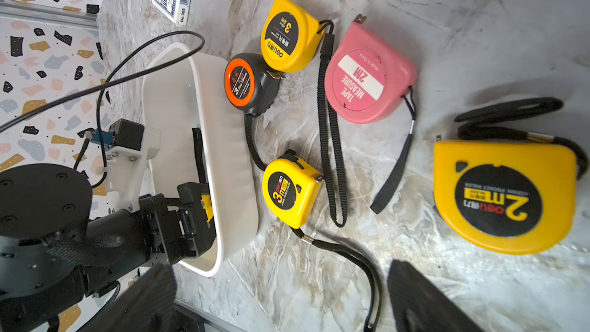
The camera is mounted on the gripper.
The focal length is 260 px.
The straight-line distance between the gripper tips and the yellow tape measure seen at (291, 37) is 17.4 cm.
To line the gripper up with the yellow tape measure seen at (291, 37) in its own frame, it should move 0.6 cm right and 5.5 cm up.
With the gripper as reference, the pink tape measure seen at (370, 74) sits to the right.
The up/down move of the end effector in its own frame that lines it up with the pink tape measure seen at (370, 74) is 4.0 cm up.
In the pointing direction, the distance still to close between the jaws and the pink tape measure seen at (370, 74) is 11.4 cm.
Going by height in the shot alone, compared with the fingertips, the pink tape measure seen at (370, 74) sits higher.
